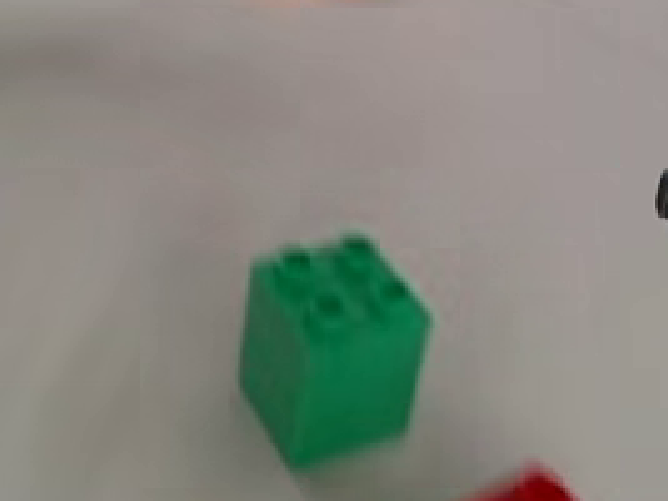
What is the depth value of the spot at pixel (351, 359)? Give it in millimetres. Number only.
218

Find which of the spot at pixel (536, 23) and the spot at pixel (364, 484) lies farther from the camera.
spot at pixel (536, 23)

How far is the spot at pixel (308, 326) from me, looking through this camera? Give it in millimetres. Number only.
215

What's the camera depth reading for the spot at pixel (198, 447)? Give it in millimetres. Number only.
233

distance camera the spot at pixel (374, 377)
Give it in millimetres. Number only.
225

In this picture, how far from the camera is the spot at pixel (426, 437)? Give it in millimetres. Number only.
245

